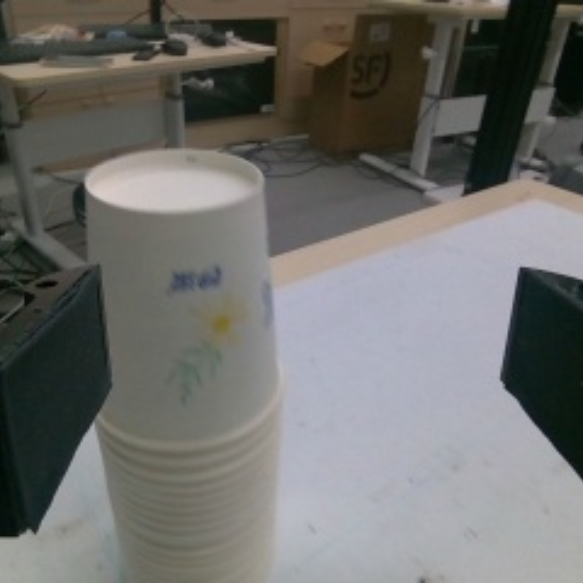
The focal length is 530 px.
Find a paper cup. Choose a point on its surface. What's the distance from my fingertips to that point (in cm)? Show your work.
Where the fingertips would meet: at (308, 320), depth ≈ 11.2 cm
Paper cup: at (176, 217), depth ≈ 13.8 cm
Ahead = object depth - fingertip depth = 13.8 - 11.2 = 2.6 cm
Right of the fingertips ≈ -3.2 cm
Down from the fingertips ≈ -2.5 cm
Straight-line distance = sqrt(ahead^2 + right^2 + down^2) = sqrt(2.6^2 + (-3.2)^2 + (-2.5)^2) = 4.8 cm
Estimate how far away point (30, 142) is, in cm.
166.6
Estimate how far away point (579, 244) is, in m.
0.55
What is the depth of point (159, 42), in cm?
153.3
